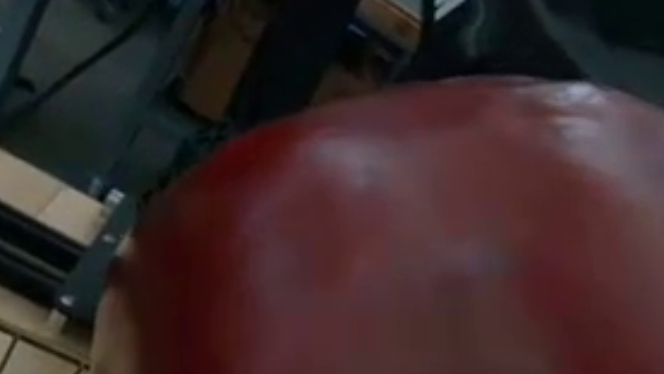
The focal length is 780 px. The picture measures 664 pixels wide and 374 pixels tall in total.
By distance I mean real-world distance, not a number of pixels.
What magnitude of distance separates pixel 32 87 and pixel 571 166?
2949 mm

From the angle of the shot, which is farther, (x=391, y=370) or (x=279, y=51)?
(x=279, y=51)

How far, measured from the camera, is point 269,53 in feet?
1.704

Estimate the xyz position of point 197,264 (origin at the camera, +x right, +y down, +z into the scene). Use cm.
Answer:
(-1.2, 0.7, 7.0)

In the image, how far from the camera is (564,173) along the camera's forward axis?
67 millimetres

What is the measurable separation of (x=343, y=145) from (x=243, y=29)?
7.653 feet

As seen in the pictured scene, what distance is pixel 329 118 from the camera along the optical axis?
3.04 inches

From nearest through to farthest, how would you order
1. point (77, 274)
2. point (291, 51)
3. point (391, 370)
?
1. point (391, 370)
2. point (291, 51)
3. point (77, 274)

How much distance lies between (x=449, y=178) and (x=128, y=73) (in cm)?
346.3

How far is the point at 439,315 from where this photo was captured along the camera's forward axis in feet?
0.202

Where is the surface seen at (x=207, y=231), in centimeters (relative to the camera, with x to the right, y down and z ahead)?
(-1.1, 0.4, 7.2)

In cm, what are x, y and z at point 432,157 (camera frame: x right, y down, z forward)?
(0.9, -0.3, 7.0)

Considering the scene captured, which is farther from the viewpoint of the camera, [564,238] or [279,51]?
[279,51]

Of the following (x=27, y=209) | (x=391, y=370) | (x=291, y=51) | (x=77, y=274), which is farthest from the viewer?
(x=27, y=209)

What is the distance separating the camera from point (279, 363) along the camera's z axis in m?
0.062

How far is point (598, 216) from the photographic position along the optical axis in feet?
0.211

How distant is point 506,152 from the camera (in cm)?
6.9

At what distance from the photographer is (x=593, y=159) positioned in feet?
0.224

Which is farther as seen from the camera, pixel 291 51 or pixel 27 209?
pixel 27 209

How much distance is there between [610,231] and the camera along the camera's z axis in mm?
64

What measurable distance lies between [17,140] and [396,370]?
2.583 meters
